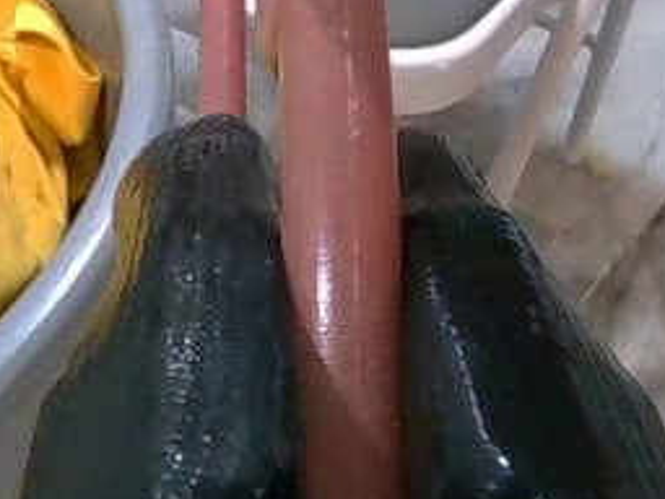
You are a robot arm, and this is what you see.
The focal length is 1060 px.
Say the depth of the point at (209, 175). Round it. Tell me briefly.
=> The camera sees the point at (209, 175) at a depth of 0.07 meters.
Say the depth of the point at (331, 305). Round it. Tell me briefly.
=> The camera sees the point at (331, 305) at a depth of 0.07 meters.
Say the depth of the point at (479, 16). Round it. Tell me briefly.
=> The camera sees the point at (479, 16) at a depth of 0.61 meters.
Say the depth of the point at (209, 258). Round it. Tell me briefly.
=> The camera sees the point at (209, 258) at a depth of 0.06 meters.
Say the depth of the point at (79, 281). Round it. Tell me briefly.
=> The camera sees the point at (79, 281) at a depth of 0.26 meters.
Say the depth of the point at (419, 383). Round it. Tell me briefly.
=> The camera sees the point at (419, 383) at a depth of 0.06 meters.
